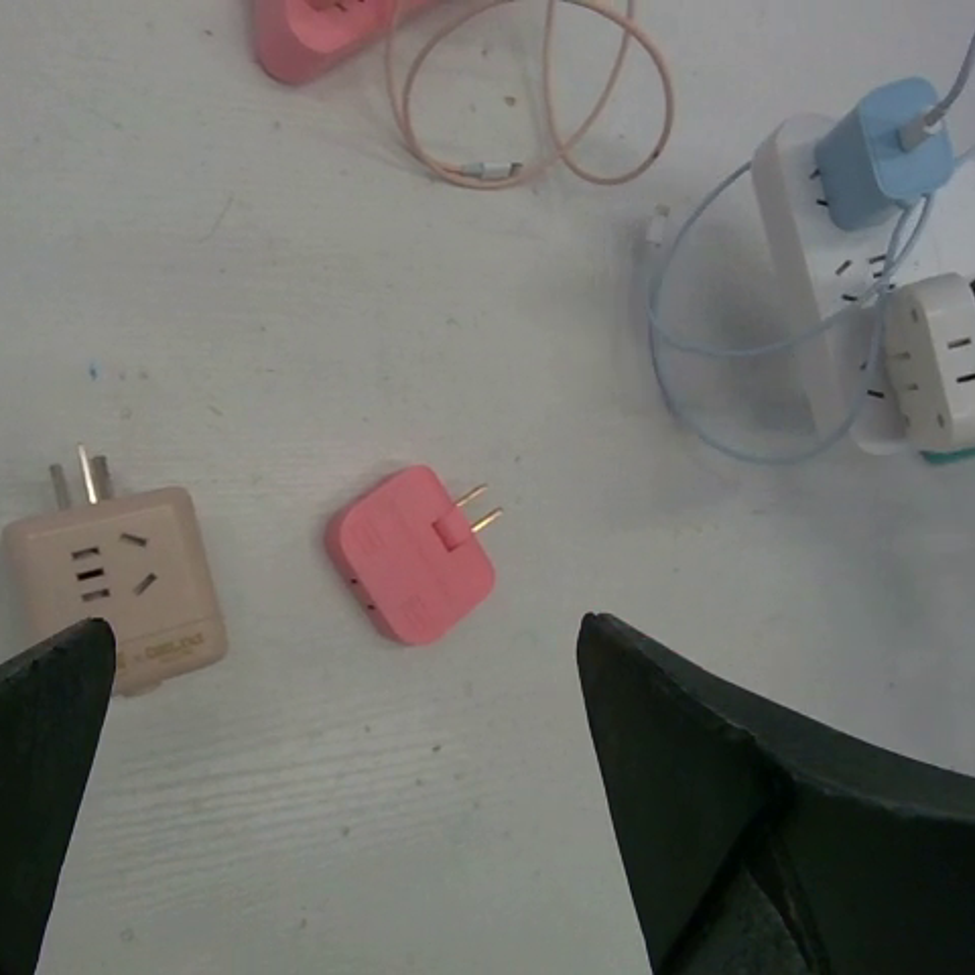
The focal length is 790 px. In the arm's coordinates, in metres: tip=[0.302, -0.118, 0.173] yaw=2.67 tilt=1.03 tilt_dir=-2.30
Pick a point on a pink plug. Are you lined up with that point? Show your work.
Pink plug: pixel (407, 549)
Where the gripper would land if it went straight down: (225, 617)
Error right in the picture: about 0.082 m
Error up in the picture: about 0.027 m
Picture right, in the arm's axes = (cos(yaw), sin(yaw)) = (cos(2.67), sin(2.67)) = (-0.891, 0.454)
Picture up, in the arm's axes = (-sin(yaw), cos(yaw)) = (-0.454, -0.891)
Move = error right * picture right + error up * picture up = 0.082 * (-0.891, 0.454) + 0.027 * (-0.454, -0.891) = (-0.085, 0.013) m
Target = tip + move = (0.302, -0.118) + (-0.085, 0.013) = (0.217, -0.105) m
Distance to move = sqrt((-0.085)^2 + 0.013^2) = 0.086 m
Lined up (within 0.02 m)? 0.086 >= 0.02, so no
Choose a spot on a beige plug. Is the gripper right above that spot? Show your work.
Beige plug: pixel (118, 559)
Where the gripper would land if it went straight down: (225, 617)
Error right in the picture: about -0.032 m
Error up in the picture: about 0.017 m
Picture right, in the arm's axes = (cos(yaw), sin(yaw)) = (cos(2.67), sin(2.67)) = (-0.891, 0.454)
Picture up, in the arm's axes = (-sin(yaw), cos(yaw)) = (-0.454, -0.891)
Move = error right * picture right + error up * picture up = -0.032 * (-0.891, 0.454) + 0.017 * (-0.454, -0.891) = (0.021, -0.030) m
Target = tip + move = (0.302, -0.118) + (0.021, -0.030) = (0.323, -0.148) m
Distance to move = sqrt(0.021^2 + (-0.030)^2) = 0.037 m
Lined up (within 0.02 m)? 0.037 >= 0.02, so no
